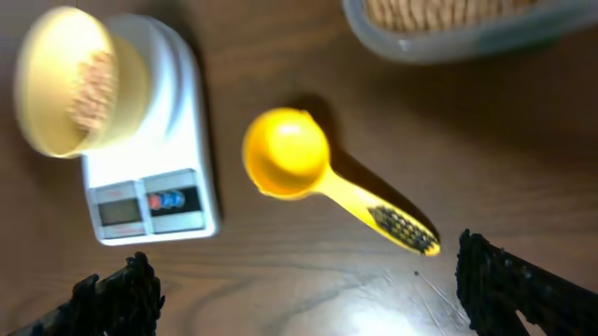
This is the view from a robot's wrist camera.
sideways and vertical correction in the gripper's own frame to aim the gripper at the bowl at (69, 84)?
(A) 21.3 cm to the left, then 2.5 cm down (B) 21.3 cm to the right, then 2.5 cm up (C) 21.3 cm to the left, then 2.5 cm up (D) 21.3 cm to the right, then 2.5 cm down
(C)
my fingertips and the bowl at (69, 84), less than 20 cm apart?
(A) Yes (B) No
(B)
